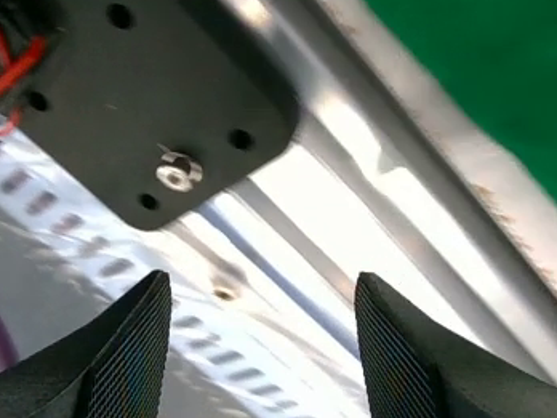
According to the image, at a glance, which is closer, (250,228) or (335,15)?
(335,15)

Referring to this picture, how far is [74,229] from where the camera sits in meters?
0.211

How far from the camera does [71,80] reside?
0.167 meters

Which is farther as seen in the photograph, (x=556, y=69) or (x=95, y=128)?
(x=95, y=128)

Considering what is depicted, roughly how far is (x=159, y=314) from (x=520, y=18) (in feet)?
0.315

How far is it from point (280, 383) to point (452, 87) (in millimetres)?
143

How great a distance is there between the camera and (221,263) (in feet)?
0.666

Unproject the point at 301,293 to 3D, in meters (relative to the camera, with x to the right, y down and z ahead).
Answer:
(0.007, 0.027, 0.203)

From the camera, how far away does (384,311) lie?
0.117 m

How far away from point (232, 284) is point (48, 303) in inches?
3.40

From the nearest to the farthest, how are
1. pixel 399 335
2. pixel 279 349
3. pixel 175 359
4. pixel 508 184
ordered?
1. pixel 399 335
2. pixel 508 184
3. pixel 279 349
4. pixel 175 359

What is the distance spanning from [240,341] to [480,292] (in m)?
0.090

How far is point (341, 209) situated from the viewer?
0.576 feet

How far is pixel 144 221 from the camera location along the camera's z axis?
195 mm

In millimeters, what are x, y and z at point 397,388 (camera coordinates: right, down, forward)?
(20, 29, 103)

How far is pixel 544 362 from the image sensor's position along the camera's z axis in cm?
19.2

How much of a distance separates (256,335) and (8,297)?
10.6cm

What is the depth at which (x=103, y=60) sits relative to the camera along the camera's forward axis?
160 millimetres

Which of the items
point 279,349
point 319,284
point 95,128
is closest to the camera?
point 95,128

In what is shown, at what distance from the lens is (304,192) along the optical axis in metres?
0.175

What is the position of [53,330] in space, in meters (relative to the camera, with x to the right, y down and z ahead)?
(-0.094, 0.051, 0.261)

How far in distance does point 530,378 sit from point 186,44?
0.348 feet

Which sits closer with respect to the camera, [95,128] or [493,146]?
[493,146]
